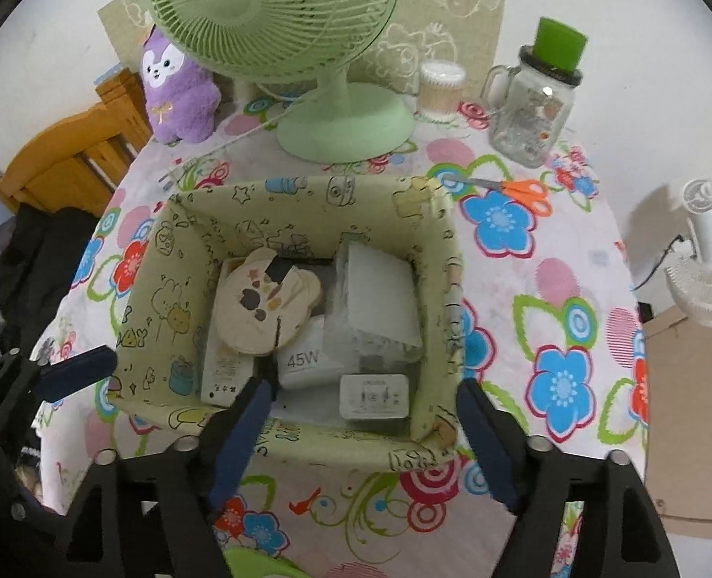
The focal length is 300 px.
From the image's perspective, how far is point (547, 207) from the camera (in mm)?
287

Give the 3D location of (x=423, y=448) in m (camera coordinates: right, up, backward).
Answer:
(0.030, -0.072, -0.121)

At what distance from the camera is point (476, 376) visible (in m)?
0.22

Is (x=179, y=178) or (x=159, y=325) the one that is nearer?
(x=159, y=325)

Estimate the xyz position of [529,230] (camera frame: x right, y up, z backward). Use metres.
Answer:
(0.180, 0.063, -0.275)

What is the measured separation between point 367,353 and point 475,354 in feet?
0.34

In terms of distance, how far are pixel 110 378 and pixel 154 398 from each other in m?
0.04

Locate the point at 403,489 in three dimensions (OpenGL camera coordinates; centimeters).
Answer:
(3.5, -14.9, -18.9)

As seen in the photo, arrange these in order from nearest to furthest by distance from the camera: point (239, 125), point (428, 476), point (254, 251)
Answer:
point (428, 476), point (254, 251), point (239, 125)

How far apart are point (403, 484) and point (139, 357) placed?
8.16 inches

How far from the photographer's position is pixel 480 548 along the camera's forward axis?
15.9 cm

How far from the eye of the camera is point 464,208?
289 millimetres

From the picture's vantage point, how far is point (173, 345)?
193 mm

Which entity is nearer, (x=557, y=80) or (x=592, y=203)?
(x=557, y=80)

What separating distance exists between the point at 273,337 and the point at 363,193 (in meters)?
0.11

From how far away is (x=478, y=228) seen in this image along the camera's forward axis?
278mm

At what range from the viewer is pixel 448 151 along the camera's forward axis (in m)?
0.33

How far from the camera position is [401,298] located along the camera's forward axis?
198mm

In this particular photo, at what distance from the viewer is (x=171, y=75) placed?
27.7cm

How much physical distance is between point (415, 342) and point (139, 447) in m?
0.27

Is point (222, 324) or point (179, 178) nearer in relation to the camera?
point (222, 324)

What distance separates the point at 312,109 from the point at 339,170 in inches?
4.17

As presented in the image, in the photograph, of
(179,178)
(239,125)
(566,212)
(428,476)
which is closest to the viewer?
(428,476)
